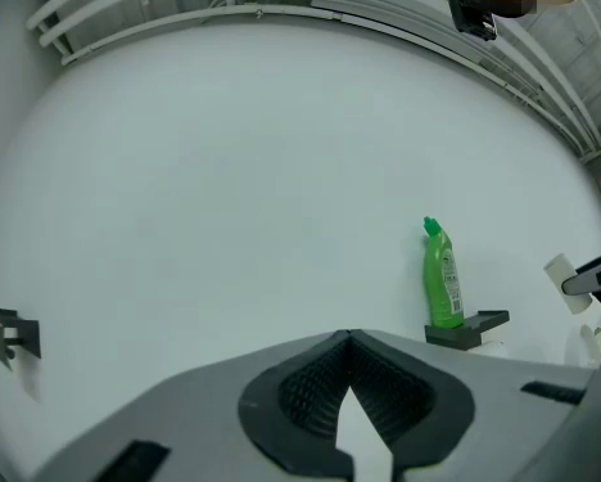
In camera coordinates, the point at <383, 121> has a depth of 19 in.
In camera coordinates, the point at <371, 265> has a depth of 14 in.
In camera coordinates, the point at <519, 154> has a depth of 21 in.
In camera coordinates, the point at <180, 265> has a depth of 14 in.
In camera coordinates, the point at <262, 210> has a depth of 15 in.
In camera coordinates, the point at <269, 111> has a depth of 19 in.
